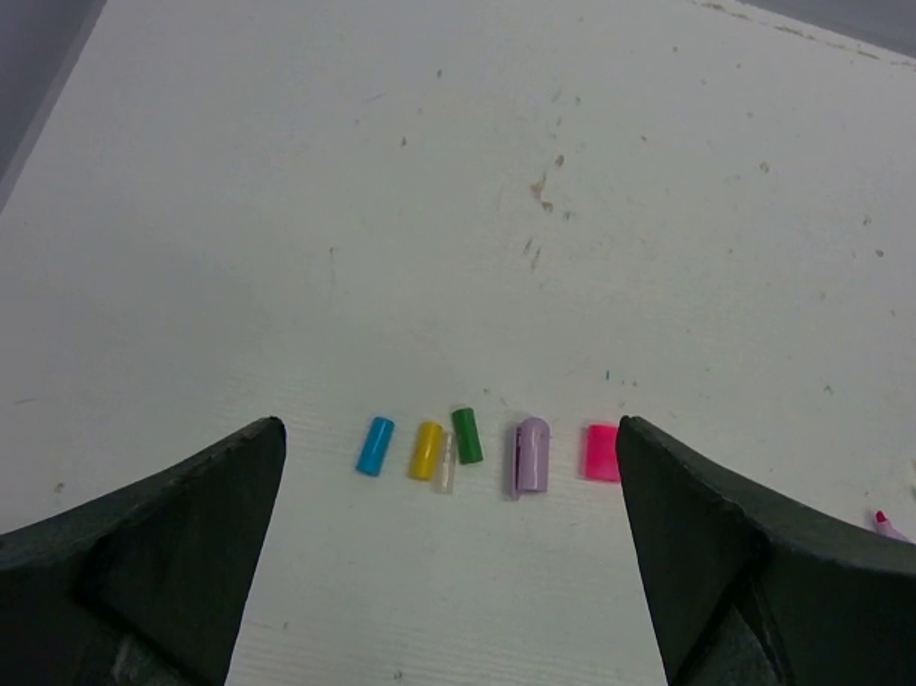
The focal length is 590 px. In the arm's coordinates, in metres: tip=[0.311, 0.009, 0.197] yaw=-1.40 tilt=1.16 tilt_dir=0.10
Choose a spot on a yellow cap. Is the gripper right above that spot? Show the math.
Yellow cap: at (429, 434)
Where the gripper would land: (411, 477)
Gap right in the image ~ 0.009 m
Gap up in the image ~ 0.024 m
Image right, in the arm's axes = (cos(yaw), sin(yaw)) = (cos(-1.40), sin(-1.40)) = (0.170, -0.985)
Image up, in the arm's axes = (-sin(yaw), cos(yaw)) = (0.985, 0.170)
Move = gap right * image right + gap up * image up = 0.009 * (0.170, -0.985) + 0.024 * (0.985, 0.170) = (0.025, -0.005) m
Goal = tip + move = (0.311, 0.009) + (0.025, -0.005) = (0.336, 0.004) m
Distance to move = sqrt(0.025**2 + (-0.005)**2) = 0.025 m
Lined up (within 0.02 m)? 0.025 >= 0.02, so no
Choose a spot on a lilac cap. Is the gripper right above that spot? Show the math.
Lilac cap: at (530, 474)
Where the gripper would land: (411, 477)
Gap right in the image ~ 0.063 m
Gap up in the image ~ 0.001 m
Image right, in the arm's axes = (cos(yaw), sin(yaw)) = (cos(-1.40), sin(-1.40)) = (0.170, -0.985)
Image up, in the arm's axes = (-sin(yaw), cos(yaw)) = (0.985, 0.170)
Move = gap right * image right + gap up * image up = 0.063 * (0.170, -0.985) + 0.001 * (0.985, 0.170) = (0.012, -0.062) m
Goal = tip + move = (0.311, 0.009) + (0.012, -0.062) = (0.323, -0.053) m
Distance to move = sqrt(0.012**2 + (-0.062)**2) = 0.063 m
Lined up (within 0.02 m)? 0.063 >= 0.02, so no
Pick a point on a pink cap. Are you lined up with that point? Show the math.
Pink cap: at (599, 444)
Where the gripper would land: (411, 477)
Gap right in the image ~ 0.106 m
Gap up in the image ~ 0.019 m
Image right, in the arm's axes = (cos(yaw), sin(yaw)) = (cos(-1.40), sin(-1.40)) = (0.170, -0.985)
Image up, in the arm's axes = (-sin(yaw), cos(yaw)) = (0.985, 0.170)
Move = gap right * image right + gap up * image up = 0.106 * (0.170, -0.985) + 0.019 * (0.985, 0.170) = (0.037, -0.101) m
Goal = tip + move = (0.311, 0.009) + (0.037, -0.101) = (0.348, -0.092) m
Distance to move = sqrt(0.037**2 + (-0.101)**2) = 0.108 m
Lined up (within 0.02 m)? 0.108 >= 0.02, so no
